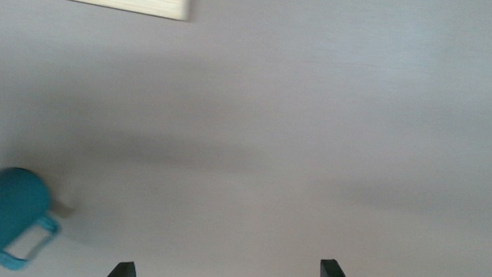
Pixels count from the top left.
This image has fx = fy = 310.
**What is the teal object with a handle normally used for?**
Holding drinks

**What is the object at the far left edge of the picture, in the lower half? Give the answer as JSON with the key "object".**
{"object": "mug"}

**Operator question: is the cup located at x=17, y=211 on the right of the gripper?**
No.

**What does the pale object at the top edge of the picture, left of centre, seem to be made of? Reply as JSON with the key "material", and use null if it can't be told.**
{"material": null}

